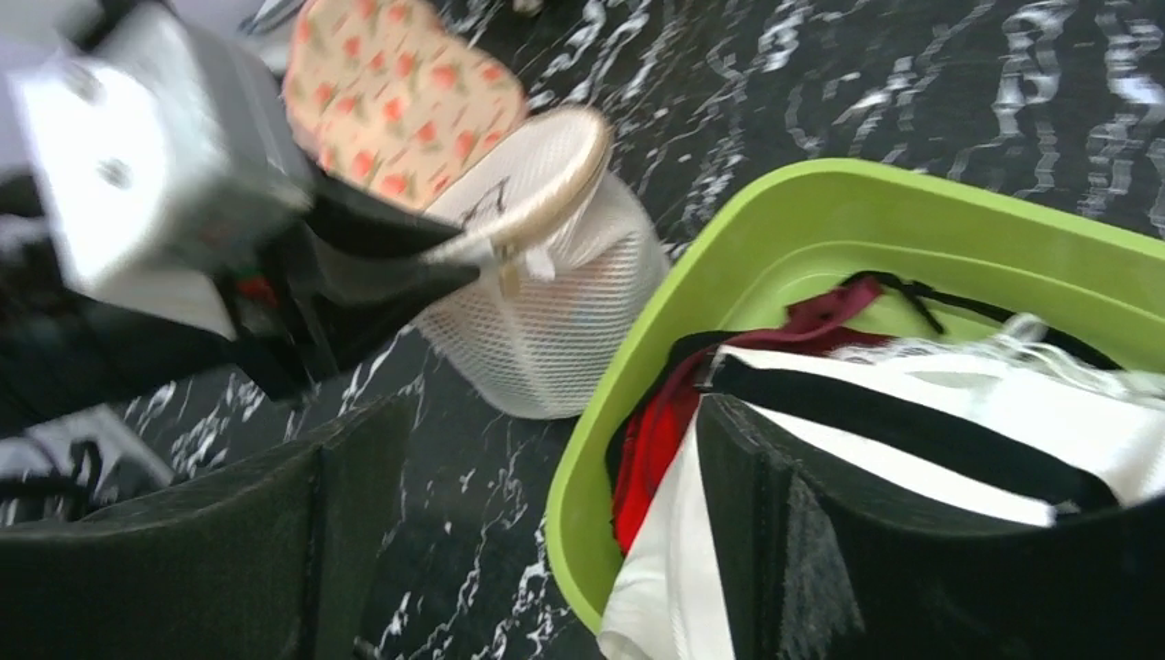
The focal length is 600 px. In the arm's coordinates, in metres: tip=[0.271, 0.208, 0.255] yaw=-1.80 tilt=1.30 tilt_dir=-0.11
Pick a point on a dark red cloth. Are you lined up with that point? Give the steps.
Dark red cloth: at (645, 446)
Spot straight below the gripper: (717, 506)
Offset right in the image ~ -0.027 m
Offset up in the image ~ 0.029 m
Image right, in the arm's axes = (cos(yaw), sin(yaw)) = (cos(-1.80), sin(-1.80)) = (-0.227, -0.974)
Image up, in the arm's axes = (-sin(yaw), cos(yaw)) = (0.974, -0.227)
Move = offset right * image right + offset up * image up = -0.027 * (-0.227, -0.974) + 0.029 * (0.974, -0.227) = (0.034, 0.020) m
Goal = tip + move = (0.271, 0.208) + (0.034, 0.020) = (0.305, 0.228) m
Length of the move = sqrt(0.034**2 + 0.020**2) = 0.039 m
Lined up (within 0.02 m)? 0.039 >= 0.02, so no
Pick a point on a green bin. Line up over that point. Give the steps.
Green bin: at (838, 216)
Spot straight below the gripper: (717, 506)
Offset right in the image ~ 0.093 m
Offset up in the image ~ 0.149 m
Image right, in the arm's axes = (cos(yaw), sin(yaw)) = (cos(-1.80), sin(-1.80)) = (-0.227, -0.974)
Image up, in the arm's axes = (-sin(yaw), cos(yaw)) = (0.974, -0.227)
Move = offset right * image right + offset up * image up = 0.093 * (-0.227, -0.974) + 0.149 * (0.974, -0.227) = (0.124, -0.124) m
Goal = tip + move = (0.271, 0.208) + (0.124, -0.124) = (0.395, 0.084) m
Length of the move = sqrt(0.124**2 + (-0.124)**2) = 0.175 m
Lined up before the move (within 0.02 m)? 0.175 >= 0.02, so no
